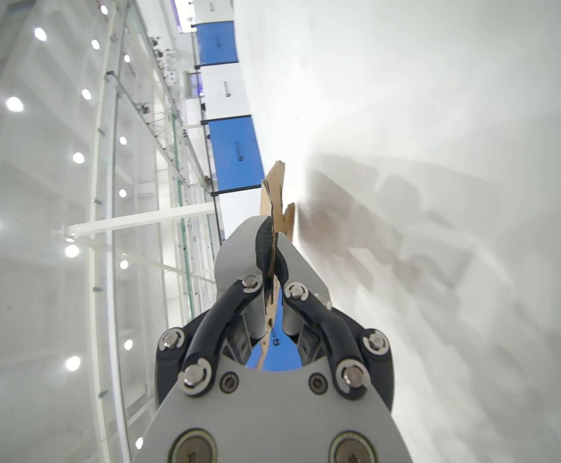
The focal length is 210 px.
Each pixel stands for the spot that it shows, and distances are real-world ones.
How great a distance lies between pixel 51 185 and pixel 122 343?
121.38 inches

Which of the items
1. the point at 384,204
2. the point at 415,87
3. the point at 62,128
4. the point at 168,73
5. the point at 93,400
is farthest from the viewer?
the point at 168,73

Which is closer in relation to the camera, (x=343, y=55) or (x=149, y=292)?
(x=343, y=55)

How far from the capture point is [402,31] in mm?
90

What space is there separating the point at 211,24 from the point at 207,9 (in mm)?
443

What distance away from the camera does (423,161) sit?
96mm

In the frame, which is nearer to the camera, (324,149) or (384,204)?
(384,204)

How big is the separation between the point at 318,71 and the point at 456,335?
217 millimetres

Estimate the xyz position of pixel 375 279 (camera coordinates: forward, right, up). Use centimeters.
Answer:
(15.5, 7.6, -3.2)

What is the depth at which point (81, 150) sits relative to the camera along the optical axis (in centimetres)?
393.5

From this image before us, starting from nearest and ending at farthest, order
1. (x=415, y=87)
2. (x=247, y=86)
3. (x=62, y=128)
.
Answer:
(x=415, y=87)
(x=247, y=86)
(x=62, y=128)

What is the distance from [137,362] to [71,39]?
6.965 m

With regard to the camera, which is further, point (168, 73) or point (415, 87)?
point (168, 73)

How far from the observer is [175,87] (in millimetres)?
5414

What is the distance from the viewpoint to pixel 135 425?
12.203 ft

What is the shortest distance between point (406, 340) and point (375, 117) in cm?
14.0

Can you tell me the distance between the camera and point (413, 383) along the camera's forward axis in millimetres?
128

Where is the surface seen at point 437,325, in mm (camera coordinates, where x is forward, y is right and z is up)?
(104, 85, -46)

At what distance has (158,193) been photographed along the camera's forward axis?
555.2cm

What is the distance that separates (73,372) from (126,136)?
507.0 cm

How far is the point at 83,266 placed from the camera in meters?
3.536

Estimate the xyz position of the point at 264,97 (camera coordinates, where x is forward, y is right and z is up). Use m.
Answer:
(0.426, -0.017, 0.288)

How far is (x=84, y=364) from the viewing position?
322.2cm
